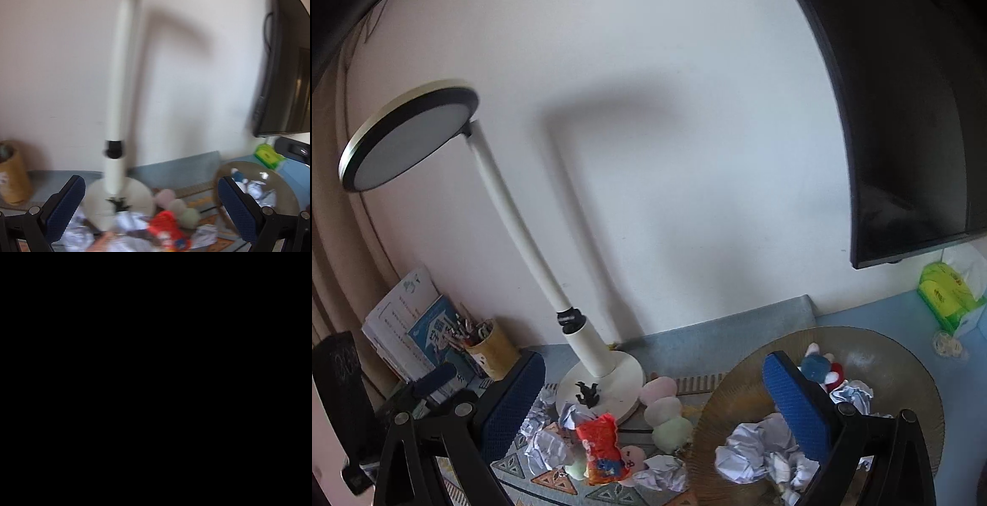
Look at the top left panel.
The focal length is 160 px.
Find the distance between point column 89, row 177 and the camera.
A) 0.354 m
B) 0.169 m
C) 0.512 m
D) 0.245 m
A
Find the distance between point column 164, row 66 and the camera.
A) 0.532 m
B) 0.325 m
B
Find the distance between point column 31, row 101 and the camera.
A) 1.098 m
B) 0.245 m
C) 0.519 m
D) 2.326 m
B
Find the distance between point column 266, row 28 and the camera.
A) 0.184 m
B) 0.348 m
B
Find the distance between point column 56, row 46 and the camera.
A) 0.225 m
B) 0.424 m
A
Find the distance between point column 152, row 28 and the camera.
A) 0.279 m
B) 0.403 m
A
